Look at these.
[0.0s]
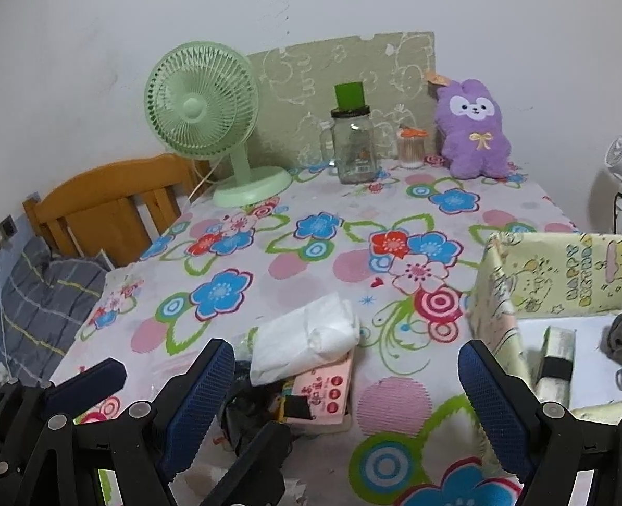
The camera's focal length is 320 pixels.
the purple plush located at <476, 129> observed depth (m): 0.50
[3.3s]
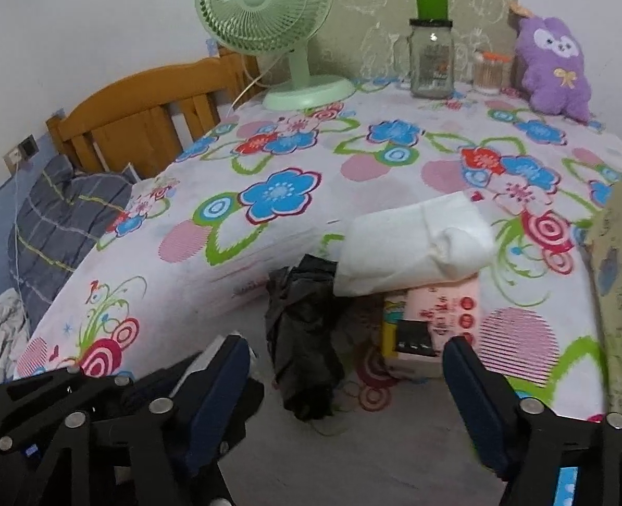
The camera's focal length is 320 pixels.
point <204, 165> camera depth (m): 0.41
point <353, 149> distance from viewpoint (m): 0.36
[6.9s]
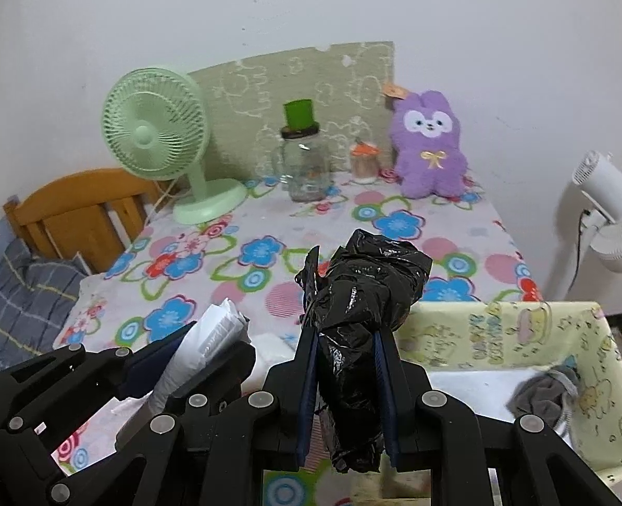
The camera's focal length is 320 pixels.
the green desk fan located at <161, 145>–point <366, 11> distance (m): 0.46
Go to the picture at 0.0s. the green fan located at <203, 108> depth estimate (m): 0.47
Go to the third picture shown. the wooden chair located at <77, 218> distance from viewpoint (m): 0.86
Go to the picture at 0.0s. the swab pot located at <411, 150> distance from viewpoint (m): 0.59
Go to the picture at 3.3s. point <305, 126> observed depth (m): 0.44
